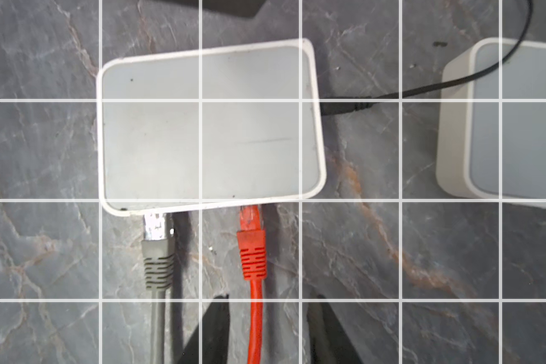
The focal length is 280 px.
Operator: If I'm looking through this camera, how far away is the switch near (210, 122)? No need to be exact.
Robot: 13 cm
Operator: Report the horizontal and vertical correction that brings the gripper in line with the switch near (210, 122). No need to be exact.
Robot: 3 cm left, 4 cm up
